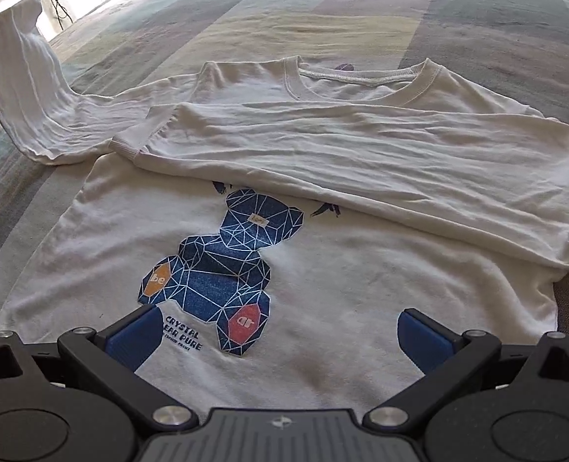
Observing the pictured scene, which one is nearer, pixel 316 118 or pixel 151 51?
pixel 316 118

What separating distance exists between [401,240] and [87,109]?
46.6cm

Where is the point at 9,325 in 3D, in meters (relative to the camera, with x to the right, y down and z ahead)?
(-0.252, 0.088, 0.259)

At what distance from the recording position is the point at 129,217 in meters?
0.302

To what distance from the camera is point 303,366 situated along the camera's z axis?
19.5cm

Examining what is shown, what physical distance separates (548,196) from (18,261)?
0.471 metres

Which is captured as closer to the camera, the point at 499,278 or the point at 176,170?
the point at 499,278

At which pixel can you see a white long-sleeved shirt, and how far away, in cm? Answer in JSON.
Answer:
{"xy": [344, 281], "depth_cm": 22.1}

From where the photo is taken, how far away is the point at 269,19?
19.57 inches

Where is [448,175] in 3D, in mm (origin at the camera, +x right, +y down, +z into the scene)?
(118, -40, 244)

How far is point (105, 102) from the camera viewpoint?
0.459 metres

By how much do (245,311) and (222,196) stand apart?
4.15 inches

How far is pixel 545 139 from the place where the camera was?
0.235m

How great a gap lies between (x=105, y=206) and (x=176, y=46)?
344 millimetres

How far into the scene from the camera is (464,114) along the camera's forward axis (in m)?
0.275

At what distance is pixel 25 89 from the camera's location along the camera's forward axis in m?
0.387

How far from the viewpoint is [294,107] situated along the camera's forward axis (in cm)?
33.2
